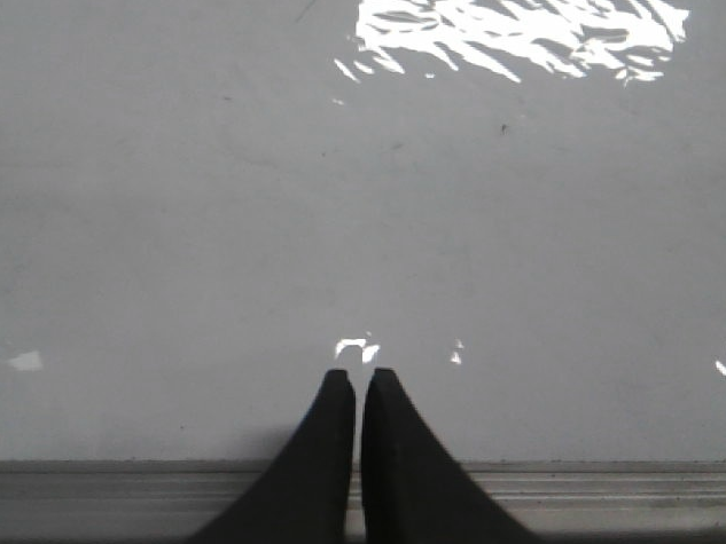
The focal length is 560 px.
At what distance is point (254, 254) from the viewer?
0.158 metres

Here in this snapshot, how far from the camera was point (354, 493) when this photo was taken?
0.330 feet

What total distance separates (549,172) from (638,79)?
4.0 cm

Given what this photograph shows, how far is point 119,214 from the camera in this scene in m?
0.155

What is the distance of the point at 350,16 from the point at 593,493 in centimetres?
15.2

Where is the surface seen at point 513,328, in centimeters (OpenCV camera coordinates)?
(4.3, 1.6, 16.3)

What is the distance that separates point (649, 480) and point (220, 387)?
0.124 meters

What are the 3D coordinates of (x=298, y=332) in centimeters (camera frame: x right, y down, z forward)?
(-1.8, 1.7, 15.8)

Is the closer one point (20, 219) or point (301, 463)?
point (301, 463)

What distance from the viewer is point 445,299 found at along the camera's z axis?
0.531 ft

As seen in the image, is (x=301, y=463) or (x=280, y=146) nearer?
(x=301, y=463)

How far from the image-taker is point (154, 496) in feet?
0.500

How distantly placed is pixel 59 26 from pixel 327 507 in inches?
5.95

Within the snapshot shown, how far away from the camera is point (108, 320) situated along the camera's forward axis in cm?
15.4

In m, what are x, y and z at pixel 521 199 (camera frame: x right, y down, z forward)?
(0.046, -0.021, 0.165)

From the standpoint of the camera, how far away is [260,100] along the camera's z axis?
0.159m

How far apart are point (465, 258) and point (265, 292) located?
2.27 inches

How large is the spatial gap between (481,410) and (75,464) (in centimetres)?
11.0

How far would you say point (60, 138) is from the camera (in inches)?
6.07

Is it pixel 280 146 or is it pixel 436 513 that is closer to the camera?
pixel 436 513

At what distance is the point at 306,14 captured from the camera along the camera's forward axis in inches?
6.34
